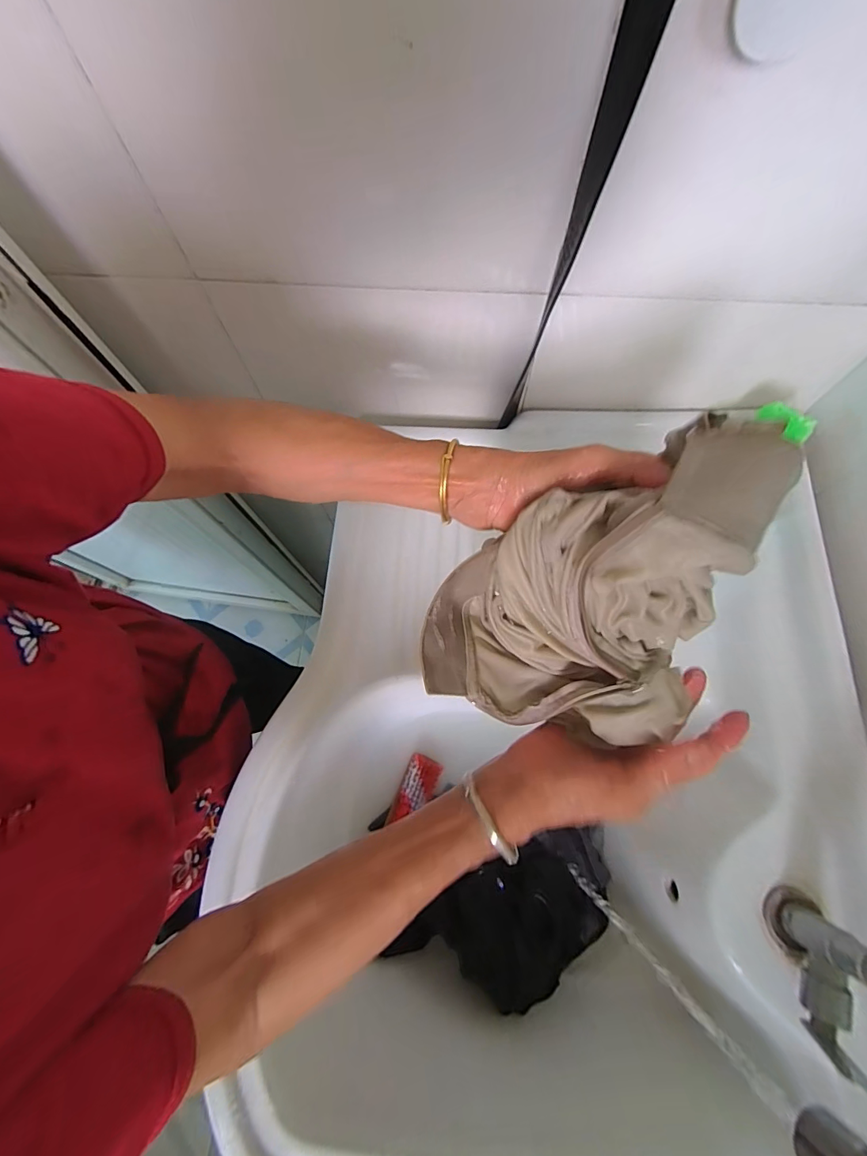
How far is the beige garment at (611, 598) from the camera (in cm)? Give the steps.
Edge pixels: (738, 417), (587, 739)
Real size ≈ 22.4 cm
Apparent size = √((738 − 587)² + (739 − 417)²) = 356 px
Focal length ≈ 430 px
Distance = focal length × real size / apparent size = 430 × 22.4 / 356 = 27.1 cm
